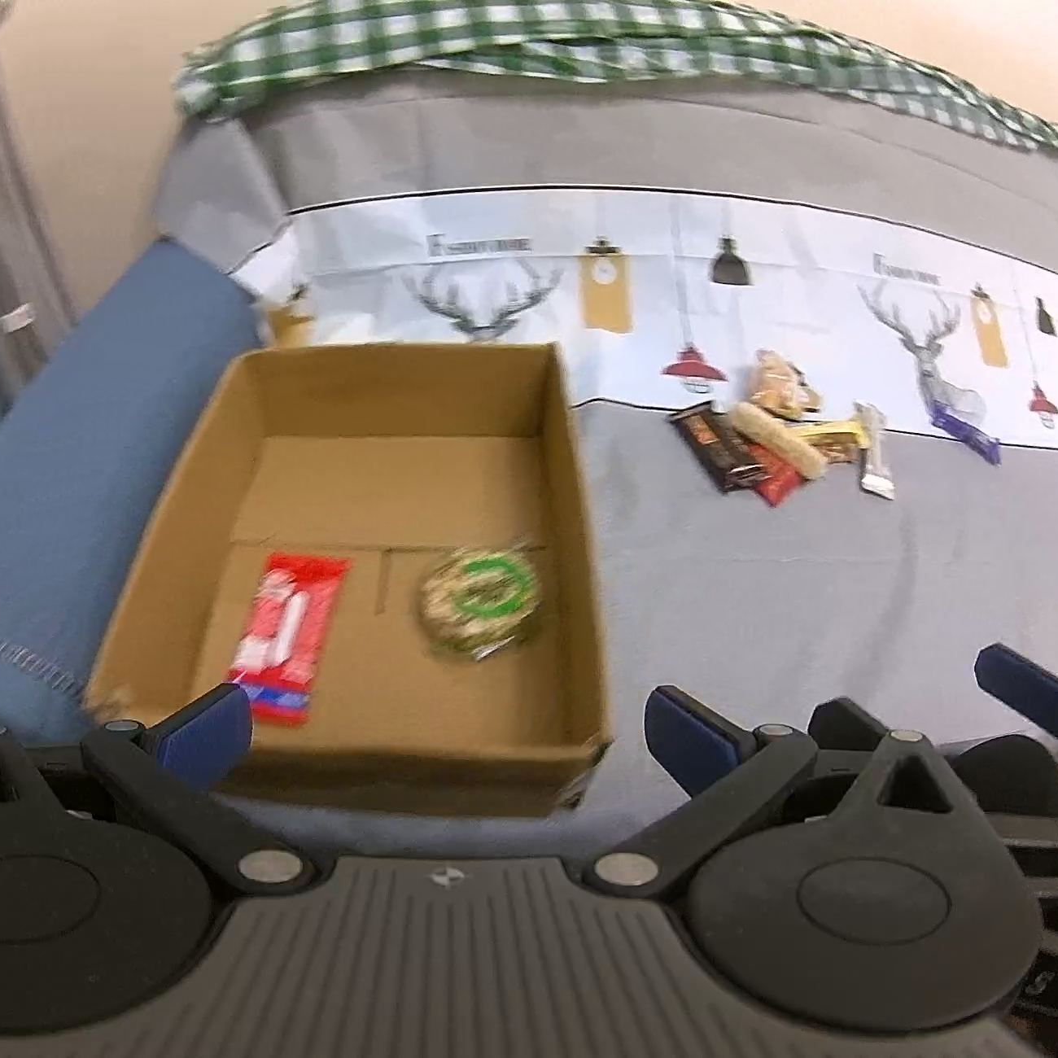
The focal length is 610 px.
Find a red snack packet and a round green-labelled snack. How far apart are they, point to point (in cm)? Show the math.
Red snack packet: at (295, 636), depth ≈ 42.0 cm
Round green-labelled snack: at (482, 598), depth ≈ 41.3 cm
Offset across the image ≈ 13.6 cm
Depth offset = 42.0 - 41.3 = 0.7 cm
Straight-line distance = sqrt(offset across the image^2 + depth offset^2) = sqrt(13.6^2 + 0.7^2) = 13.6 cm
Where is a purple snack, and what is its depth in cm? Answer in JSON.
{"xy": [966, 428], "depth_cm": 56.9}
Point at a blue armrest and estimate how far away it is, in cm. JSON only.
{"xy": [61, 496], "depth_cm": 36.1}
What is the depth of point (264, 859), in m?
0.060
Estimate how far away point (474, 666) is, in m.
0.409
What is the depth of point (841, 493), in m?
0.531
